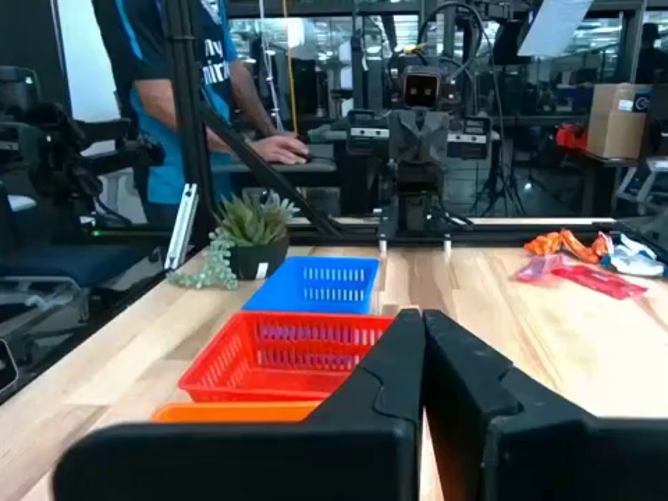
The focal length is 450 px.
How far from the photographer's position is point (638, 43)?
9.302ft

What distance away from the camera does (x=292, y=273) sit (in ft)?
1.81

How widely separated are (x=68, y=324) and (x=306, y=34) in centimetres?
341.1

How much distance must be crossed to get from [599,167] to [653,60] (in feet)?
4.14

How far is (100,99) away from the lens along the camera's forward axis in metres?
3.05

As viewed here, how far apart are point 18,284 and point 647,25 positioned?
389.5cm

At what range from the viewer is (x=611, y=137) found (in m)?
2.15

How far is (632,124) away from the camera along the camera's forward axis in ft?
6.92

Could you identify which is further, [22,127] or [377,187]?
[377,187]

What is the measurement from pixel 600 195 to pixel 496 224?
80.22 inches

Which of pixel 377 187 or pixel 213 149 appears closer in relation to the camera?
pixel 213 149

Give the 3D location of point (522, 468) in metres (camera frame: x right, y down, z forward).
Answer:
(0.020, 0.023, 0.046)

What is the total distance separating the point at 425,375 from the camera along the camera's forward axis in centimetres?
7.7

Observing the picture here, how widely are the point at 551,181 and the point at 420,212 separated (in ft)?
9.78

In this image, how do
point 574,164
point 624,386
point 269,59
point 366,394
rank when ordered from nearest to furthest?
point 366,394 → point 624,386 → point 574,164 → point 269,59

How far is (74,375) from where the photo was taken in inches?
17.74

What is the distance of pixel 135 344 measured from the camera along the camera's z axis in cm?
50.0

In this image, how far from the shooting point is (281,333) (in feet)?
1.39

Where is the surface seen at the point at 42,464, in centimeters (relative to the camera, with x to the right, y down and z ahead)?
(-20.7, 15.3, 34.4)

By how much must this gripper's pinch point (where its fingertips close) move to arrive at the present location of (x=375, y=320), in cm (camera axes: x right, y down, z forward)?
(1.5, 4.3, 29.2)

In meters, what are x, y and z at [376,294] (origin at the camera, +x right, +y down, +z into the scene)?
(0.057, 0.057, 0.591)

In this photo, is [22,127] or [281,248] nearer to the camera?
[281,248]

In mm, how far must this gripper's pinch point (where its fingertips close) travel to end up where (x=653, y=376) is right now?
399

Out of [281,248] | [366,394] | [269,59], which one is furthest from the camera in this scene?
[269,59]

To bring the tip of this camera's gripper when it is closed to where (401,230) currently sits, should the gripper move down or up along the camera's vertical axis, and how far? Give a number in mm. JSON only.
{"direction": "up", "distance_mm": 54}

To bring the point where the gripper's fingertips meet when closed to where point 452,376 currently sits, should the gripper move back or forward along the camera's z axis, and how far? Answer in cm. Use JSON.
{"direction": "back", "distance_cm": 3.4}

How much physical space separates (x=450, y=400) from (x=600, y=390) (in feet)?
1.24
